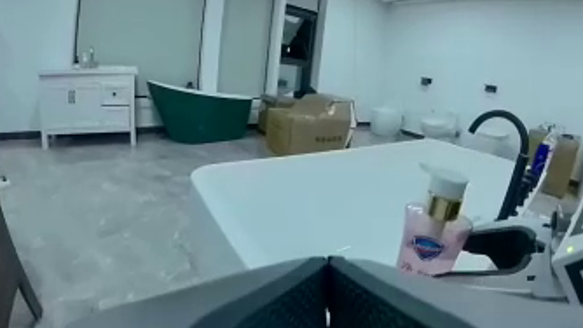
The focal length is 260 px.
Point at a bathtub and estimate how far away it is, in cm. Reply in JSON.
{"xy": [194, 117], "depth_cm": 269.9}
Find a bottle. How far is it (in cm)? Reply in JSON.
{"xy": [433, 234], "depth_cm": 25.2}
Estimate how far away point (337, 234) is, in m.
0.586
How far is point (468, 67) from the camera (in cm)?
374.0
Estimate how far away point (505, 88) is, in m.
3.340
